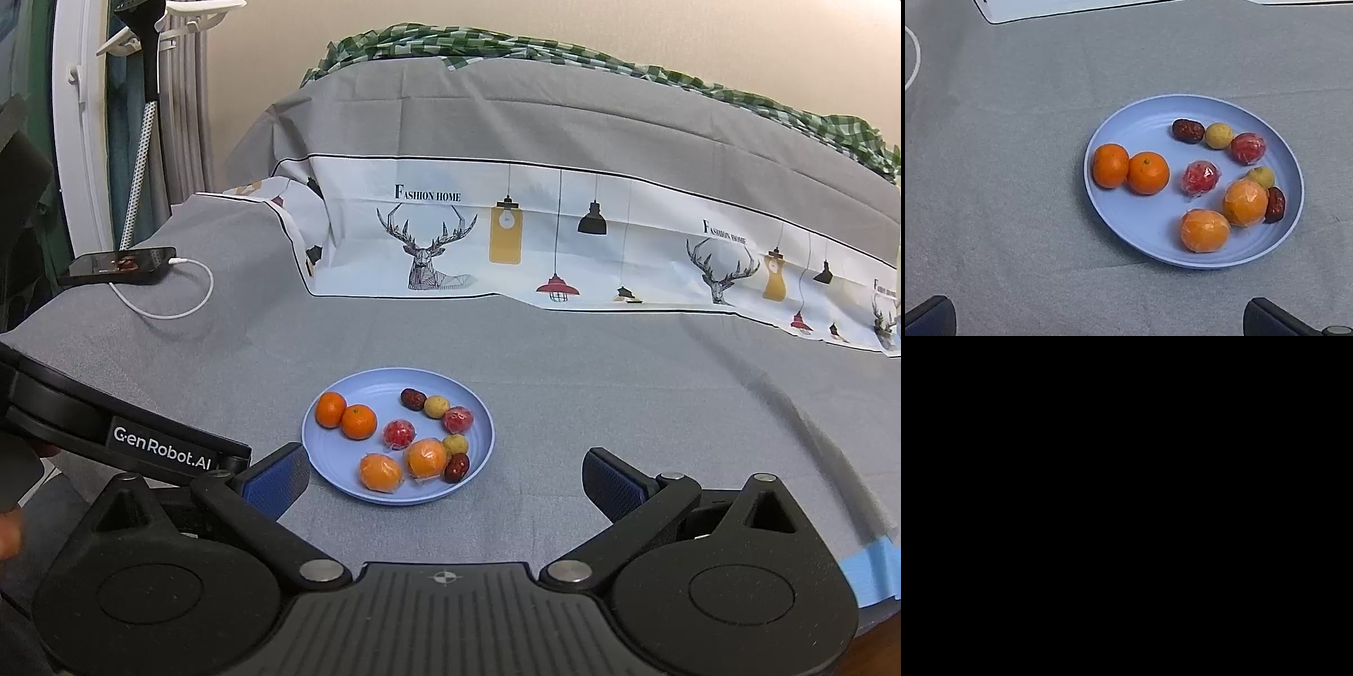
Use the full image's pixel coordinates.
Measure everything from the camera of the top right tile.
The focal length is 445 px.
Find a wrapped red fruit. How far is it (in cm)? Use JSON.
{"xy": [1200, 176], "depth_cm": 37.4}
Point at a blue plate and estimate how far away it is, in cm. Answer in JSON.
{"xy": [1117, 207], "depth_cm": 37.9}
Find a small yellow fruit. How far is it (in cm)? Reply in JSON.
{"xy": [1216, 136], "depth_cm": 41.2}
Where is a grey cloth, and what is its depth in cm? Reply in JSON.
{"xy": [1009, 211], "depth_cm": 37.0}
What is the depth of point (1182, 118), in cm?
42.7
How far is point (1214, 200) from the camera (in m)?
0.38
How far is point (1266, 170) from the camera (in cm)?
38.1
